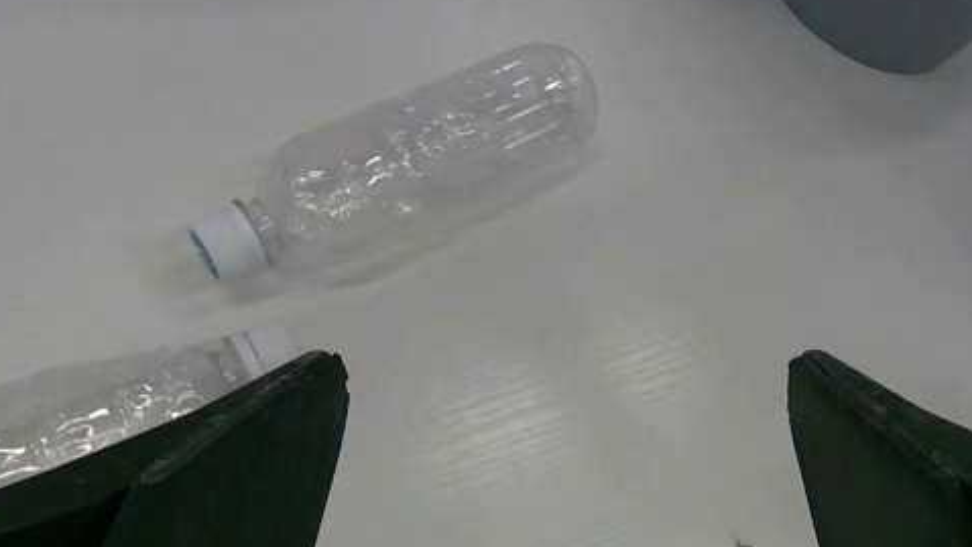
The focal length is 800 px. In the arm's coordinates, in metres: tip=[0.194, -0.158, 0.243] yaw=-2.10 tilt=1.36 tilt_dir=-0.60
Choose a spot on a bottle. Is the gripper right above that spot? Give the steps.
Bottle: pixel (356, 190)
Spot straight below the gripper: (405, 538)
Gap right in the picture ≈ -0.043 m
Gap up in the picture ≈ 0.138 m
Picture right, in the arm's axes = (cos(yaw), sin(yaw)) = (cos(-2.10), sin(-2.10)) = (-0.505, -0.863)
Picture up, in the arm's axes = (-sin(yaw), cos(yaw)) = (0.863, -0.505)
Move = gap right · picture right + gap up · picture up = -0.043 · (-0.505, -0.863) + 0.138 · (0.863, -0.505) = (0.141, -0.033) m
Goal = tip + move = (0.194, -0.158) + (0.141, -0.033) = (0.335, -0.191) m
Distance to move = √(0.141² + (-0.033)²) = 0.145 m
Lined up (within 0.02 m)? 0.145 ≥ 0.02, so no
